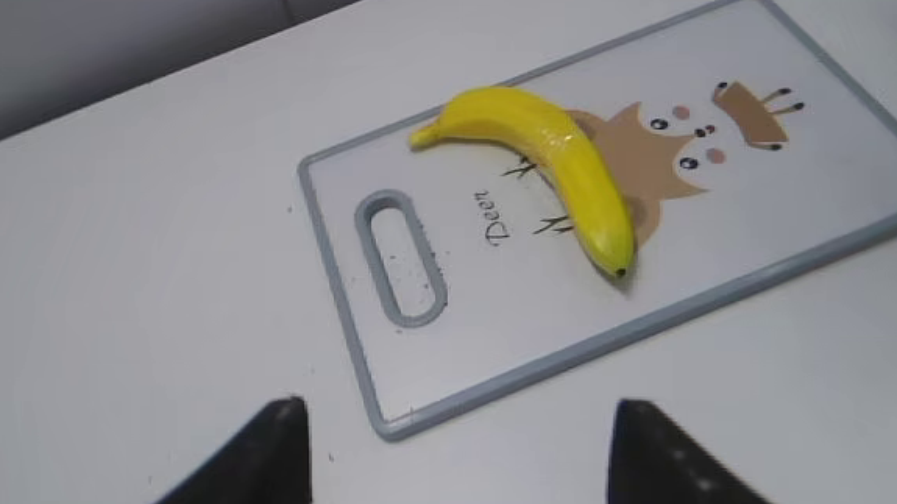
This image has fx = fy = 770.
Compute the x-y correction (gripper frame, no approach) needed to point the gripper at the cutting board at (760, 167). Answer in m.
0.194 right, 0.049 down

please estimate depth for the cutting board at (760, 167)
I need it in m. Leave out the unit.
0.480

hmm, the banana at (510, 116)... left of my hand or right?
right

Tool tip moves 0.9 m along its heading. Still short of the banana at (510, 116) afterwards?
no

